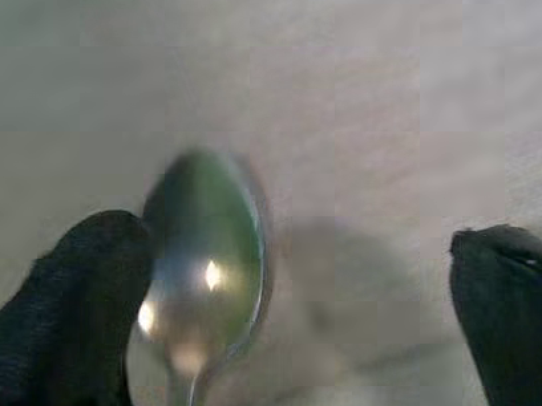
Prompt: For this image, is the camera closer to the spot at pixel (461, 309) or not, when compared with the spot at pixel (180, 337)? Answer yes or no.
Response: yes

Prompt: So how far away from us is the spot at pixel (157, 88) in this picture?
Response: In camera coordinates, the spot at pixel (157, 88) has a depth of 186 mm.

Prompt: what depth is the spot at pixel (376, 210) at
Response: Looking through the camera, the spot at pixel (376, 210) is about 166 mm away.

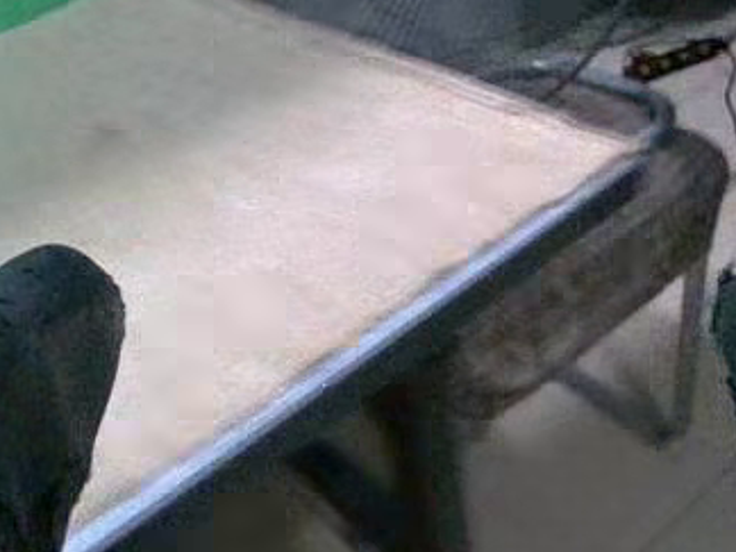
Prompt: For this image, is the camera closer to the spot at pixel (42, 14) or not, when compared with the spot at pixel (273, 321)? Answer yes or no.
Response: no

Prompt: So how far away from us is the spot at pixel (244, 53) in this picture?
Response: In camera coordinates, the spot at pixel (244, 53) has a depth of 445 mm.

Prompt: what depth is the spot at pixel (569, 1) at
Response: Looking through the camera, the spot at pixel (569, 1) is about 720 mm away.

